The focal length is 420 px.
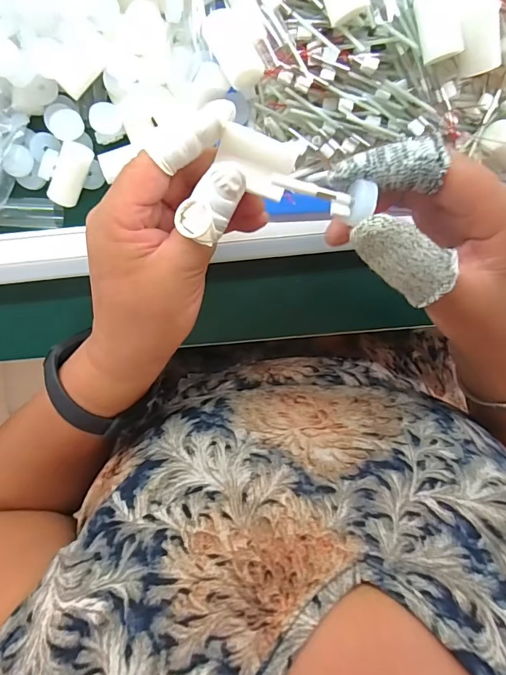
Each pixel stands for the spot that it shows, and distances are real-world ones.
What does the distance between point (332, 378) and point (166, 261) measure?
0.192m

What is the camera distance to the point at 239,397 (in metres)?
0.284

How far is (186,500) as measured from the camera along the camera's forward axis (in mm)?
220

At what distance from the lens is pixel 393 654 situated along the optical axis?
180 mm

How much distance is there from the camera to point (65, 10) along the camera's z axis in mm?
232

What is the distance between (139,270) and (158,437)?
0.111 meters

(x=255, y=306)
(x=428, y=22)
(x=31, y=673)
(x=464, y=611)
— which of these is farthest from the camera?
(x=255, y=306)

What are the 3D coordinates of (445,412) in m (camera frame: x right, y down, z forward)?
(0.124, 0.048, 0.280)

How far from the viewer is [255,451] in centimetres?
24.8

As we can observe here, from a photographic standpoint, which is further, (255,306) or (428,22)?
(255,306)

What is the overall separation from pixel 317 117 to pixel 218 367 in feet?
0.690

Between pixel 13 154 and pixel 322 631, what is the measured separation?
327 millimetres

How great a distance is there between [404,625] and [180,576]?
0.322ft

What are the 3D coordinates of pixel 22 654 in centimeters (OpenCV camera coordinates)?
(-9.5, 13.0, 17.9)

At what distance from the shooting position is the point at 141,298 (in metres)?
0.209

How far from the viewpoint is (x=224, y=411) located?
0.270 metres

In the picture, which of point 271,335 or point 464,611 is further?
point 271,335

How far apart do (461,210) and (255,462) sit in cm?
16.7

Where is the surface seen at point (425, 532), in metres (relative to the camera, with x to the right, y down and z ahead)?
(0.086, 0.097, 0.222)

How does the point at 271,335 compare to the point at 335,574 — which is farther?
the point at 271,335

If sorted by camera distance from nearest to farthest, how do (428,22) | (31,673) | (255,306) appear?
(31,673) < (428,22) < (255,306)

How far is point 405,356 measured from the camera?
0.446 m

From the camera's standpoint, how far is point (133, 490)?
0.237 m
